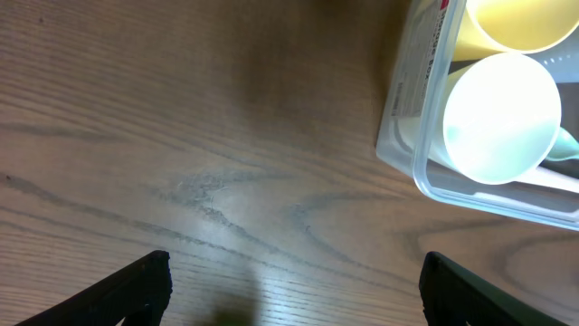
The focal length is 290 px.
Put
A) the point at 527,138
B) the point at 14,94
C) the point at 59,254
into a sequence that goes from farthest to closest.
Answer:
the point at 59,254
the point at 14,94
the point at 527,138

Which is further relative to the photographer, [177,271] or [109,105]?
[177,271]

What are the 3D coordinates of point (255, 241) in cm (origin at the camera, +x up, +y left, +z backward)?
(-6.7, 3.3, -26.4)

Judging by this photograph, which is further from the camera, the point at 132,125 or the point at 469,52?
the point at 132,125

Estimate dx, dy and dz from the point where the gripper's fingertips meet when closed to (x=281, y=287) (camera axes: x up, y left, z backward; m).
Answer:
(-0.079, 0.009, -0.178)

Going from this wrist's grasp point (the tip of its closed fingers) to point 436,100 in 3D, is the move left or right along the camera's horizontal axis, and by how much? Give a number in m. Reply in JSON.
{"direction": "right", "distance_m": 0.078}

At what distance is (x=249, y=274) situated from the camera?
0.269m

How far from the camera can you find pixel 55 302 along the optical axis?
0.256 meters

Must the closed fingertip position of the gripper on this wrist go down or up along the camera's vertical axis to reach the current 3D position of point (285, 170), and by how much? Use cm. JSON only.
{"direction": "up", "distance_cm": 3.0}

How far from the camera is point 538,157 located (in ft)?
0.585

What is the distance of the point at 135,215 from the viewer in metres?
0.250

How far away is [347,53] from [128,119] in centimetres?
18.8

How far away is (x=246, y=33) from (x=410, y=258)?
25.1 centimetres

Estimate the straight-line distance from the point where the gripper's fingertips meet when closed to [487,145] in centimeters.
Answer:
15.9

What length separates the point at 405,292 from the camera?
0.943ft

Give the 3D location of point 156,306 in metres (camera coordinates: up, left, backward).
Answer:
(-0.042, 0.040, -0.087)

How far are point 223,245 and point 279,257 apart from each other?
5.2cm

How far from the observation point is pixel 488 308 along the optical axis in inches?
2.49

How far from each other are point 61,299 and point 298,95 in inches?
10.73

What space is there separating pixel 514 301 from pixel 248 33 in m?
0.236

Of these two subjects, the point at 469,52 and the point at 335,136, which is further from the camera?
the point at 335,136

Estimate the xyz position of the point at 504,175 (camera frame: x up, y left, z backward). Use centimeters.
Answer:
(-0.5, -13.1, -18.0)

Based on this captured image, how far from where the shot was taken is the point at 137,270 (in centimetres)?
7.8

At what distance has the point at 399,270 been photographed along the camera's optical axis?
0.283 meters

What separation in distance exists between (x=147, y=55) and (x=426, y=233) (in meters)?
0.289

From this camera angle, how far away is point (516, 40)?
0.187 meters

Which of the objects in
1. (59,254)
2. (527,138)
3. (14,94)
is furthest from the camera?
(59,254)
